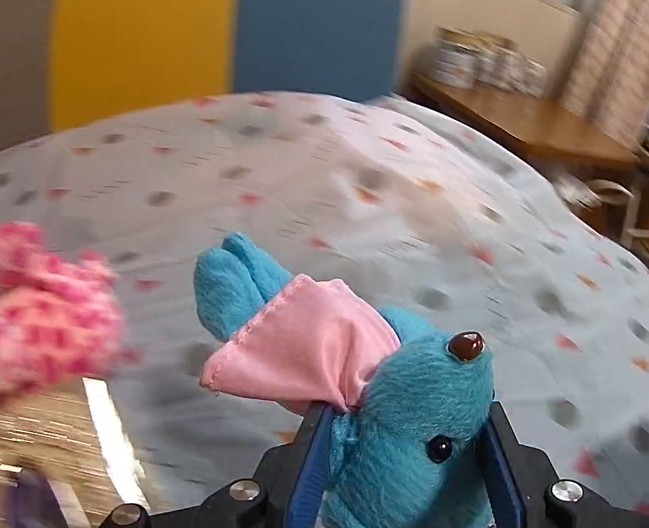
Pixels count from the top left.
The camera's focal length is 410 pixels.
distance from camera to the point at column 185, row 101 = 68 centimetres
the point at column 596, row 217 depth (from camera) = 102 centimetres
the point at column 444, row 85 vs the point at column 316, row 363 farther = The point at column 444, row 85
the point at column 378, row 327/the point at column 433, row 473 closer to camera = The point at column 433, row 473
depth of the point at column 234, row 51 = 73 centimetres
estimated 3D distance, the point at column 444, row 85 to the point at column 433, row 473 = 117 centimetres
d(the point at column 185, row 101, the point at column 596, row 217) = 113 centimetres
